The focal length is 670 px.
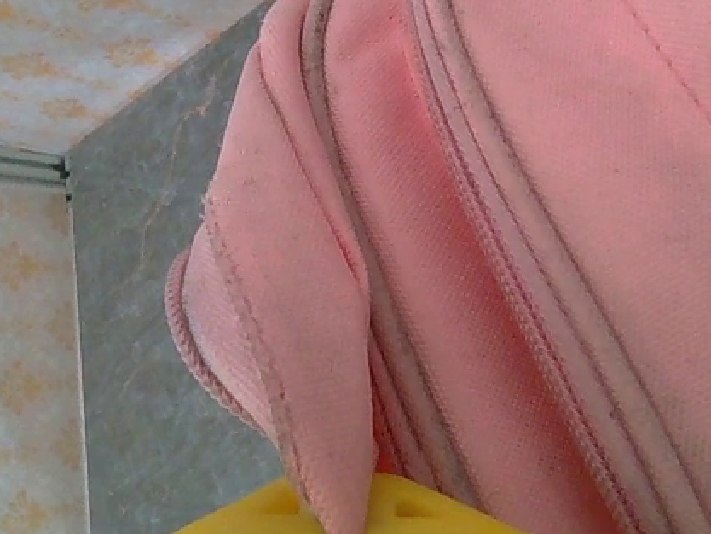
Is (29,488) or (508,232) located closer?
(508,232)

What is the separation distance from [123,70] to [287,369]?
1.998ft

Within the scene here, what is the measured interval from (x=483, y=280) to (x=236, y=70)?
0.476 meters

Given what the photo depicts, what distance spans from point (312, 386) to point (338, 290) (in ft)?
0.056

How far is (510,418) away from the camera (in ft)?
0.342

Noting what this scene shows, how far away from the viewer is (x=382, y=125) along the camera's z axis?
117mm

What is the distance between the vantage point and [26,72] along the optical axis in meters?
0.605

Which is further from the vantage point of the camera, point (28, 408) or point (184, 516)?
point (28, 408)

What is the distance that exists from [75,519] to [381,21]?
799mm

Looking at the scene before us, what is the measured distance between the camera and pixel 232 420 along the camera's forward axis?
529mm

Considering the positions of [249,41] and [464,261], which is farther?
[249,41]

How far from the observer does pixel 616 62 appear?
112mm

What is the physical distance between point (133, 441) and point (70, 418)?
7.76 inches

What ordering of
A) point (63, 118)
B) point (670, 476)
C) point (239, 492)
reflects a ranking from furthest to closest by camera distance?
point (63, 118)
point (239, 492)
point (670, 476)

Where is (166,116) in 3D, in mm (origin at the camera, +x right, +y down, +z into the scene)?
(-175, -139, 614)

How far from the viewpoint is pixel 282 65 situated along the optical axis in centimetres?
11.8

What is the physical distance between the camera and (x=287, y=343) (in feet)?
0.286

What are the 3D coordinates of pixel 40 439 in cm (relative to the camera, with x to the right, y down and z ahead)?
(-35.9, 19.6, 76.1)

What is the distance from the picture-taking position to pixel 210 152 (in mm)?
563

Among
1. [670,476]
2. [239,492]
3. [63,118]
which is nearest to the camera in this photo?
[670,476]

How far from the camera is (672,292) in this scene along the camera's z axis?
0.101 meters

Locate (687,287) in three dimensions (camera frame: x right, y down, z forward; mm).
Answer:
(50, 3, 100)

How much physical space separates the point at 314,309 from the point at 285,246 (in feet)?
0.035
